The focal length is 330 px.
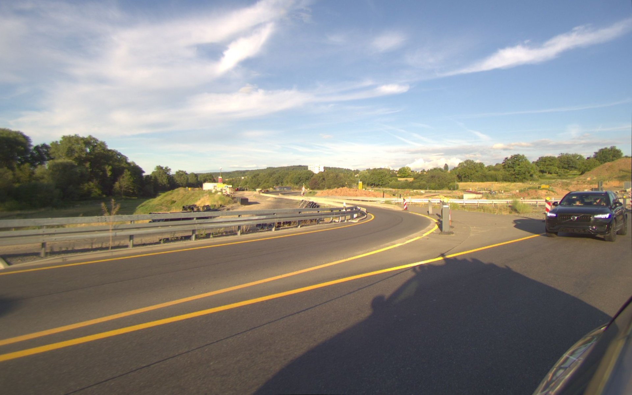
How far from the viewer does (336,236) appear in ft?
41.0

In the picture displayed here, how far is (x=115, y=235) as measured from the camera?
8.78 metres

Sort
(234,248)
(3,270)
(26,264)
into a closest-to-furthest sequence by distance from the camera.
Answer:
(3,270) → (26,264) → (234,248)

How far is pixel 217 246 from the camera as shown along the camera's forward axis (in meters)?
9.85

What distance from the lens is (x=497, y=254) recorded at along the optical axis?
8.47 meters

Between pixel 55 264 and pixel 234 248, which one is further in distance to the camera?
pixel 234 248

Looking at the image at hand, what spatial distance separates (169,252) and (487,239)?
10219 mm

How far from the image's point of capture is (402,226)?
16.8 metres

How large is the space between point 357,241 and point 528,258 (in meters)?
4.78

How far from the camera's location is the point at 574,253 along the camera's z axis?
8.59 metres

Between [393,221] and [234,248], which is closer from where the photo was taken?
[234,248]

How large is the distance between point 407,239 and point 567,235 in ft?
21.4

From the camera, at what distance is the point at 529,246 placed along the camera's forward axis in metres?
10.0

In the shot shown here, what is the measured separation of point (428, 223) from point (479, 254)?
32.9 feet

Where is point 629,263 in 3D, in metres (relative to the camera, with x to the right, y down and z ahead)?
(7.16, 1.51, 7.36)

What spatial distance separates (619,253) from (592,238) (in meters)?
3.43

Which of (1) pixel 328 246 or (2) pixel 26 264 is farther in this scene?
(1) pixel 328 246

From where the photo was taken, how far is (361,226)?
55.8ft

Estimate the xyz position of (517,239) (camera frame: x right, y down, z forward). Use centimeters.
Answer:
(726, 155, 1152)

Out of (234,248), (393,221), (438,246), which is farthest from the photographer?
(393,221)

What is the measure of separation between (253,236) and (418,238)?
19.8 ft

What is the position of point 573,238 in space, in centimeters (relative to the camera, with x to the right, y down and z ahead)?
(947, 155, 1180)

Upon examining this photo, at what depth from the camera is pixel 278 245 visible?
33.5 feet
